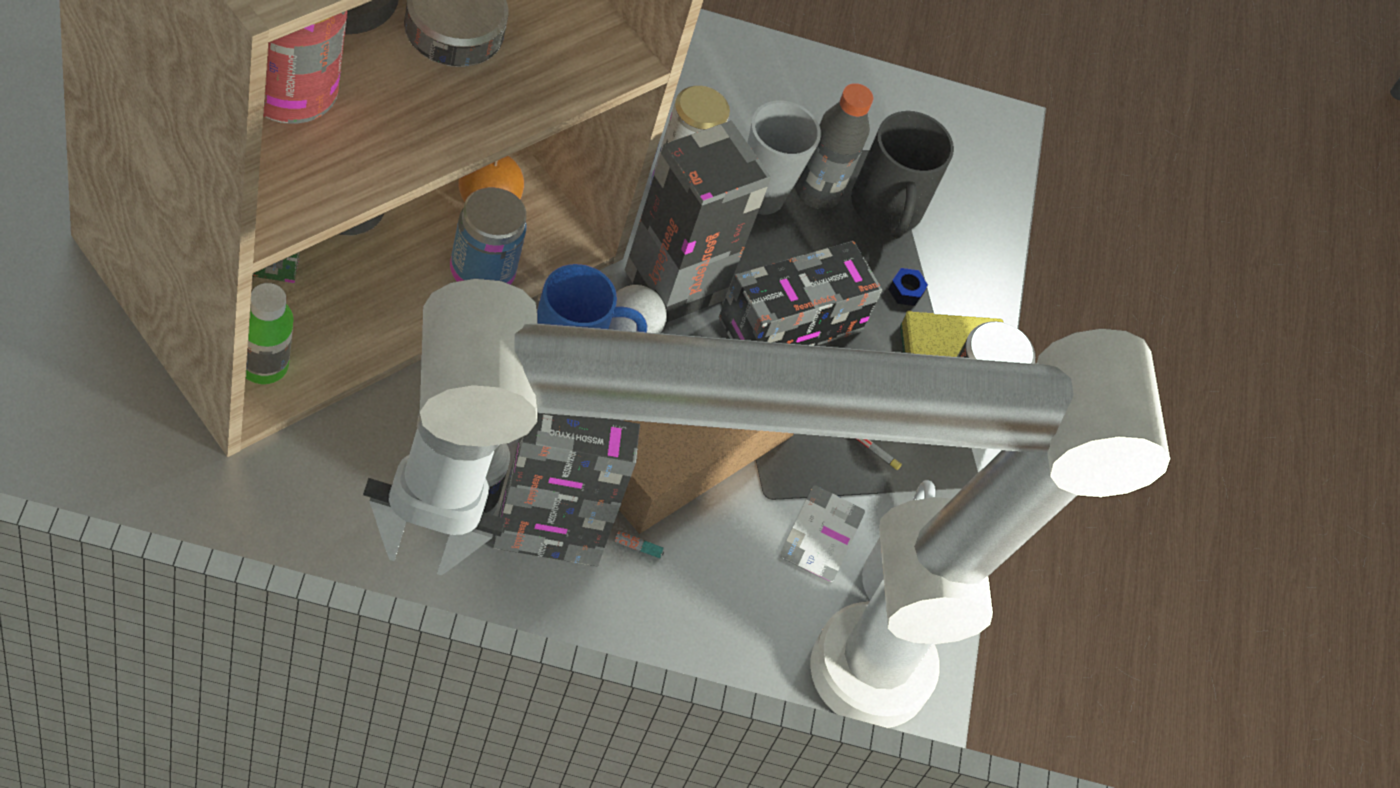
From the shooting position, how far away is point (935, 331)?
7.040 feet

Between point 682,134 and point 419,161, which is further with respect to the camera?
point 682,134

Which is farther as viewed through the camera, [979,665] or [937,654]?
[979,665]

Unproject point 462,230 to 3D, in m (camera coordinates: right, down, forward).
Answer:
(-0.216, -0.149, 2.016)

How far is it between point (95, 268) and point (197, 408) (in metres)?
0.18

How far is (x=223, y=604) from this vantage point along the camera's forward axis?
1.49 m

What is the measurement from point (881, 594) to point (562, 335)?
0.41 meters

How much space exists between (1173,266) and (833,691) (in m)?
1.55

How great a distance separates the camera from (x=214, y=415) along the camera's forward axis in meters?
1.92

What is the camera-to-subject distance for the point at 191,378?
1927mm

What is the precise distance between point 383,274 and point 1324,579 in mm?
1553

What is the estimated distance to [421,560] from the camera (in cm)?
193.0

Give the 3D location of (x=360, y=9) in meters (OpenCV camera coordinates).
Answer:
(-0.282, -0.320, 1.839)

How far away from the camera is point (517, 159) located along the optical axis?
2.17 meters

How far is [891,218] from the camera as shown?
2207 millimetres

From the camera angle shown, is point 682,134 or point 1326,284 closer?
point 682,134

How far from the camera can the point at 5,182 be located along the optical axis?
204.7 cm
